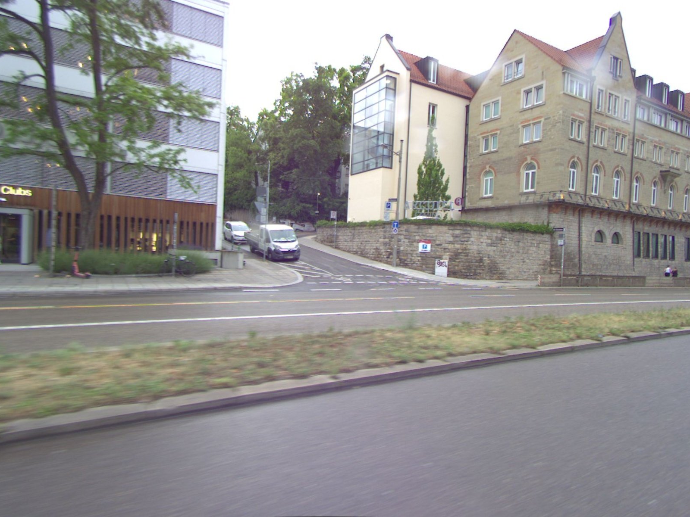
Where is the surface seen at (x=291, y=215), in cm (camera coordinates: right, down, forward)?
(-662, -517, 5228)

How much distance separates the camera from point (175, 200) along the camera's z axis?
26.4m

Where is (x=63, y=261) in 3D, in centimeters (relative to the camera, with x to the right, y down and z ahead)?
(-1240, 11, 1809)

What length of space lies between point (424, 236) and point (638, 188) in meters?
24.9

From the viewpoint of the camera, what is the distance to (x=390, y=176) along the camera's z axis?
3991cm

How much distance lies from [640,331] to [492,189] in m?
32.1

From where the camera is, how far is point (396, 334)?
701cm

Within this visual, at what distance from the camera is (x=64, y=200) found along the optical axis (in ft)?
76.3

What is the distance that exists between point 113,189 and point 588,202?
35075 mm

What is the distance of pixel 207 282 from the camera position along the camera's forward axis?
16766 mm

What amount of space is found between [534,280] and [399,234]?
911 cm

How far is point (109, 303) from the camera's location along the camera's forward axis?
11.1 m

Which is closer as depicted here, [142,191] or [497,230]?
[142,191]

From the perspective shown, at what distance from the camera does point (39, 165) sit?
74.4 feet

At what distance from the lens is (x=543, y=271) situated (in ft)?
90.1

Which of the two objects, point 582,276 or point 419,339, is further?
point 582,276

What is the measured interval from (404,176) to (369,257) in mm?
10870

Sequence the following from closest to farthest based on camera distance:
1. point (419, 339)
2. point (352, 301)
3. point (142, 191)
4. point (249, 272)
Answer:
point (419, 339), point (352, 301), point (249, 272), point (142, 191)

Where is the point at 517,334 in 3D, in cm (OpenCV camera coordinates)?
(306, 131, 773)

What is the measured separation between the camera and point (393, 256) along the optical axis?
2998 cm

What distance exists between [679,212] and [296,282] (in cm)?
4549

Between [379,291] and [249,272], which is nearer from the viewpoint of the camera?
[379,291]

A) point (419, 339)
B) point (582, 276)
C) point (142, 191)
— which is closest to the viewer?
point (419, 339)
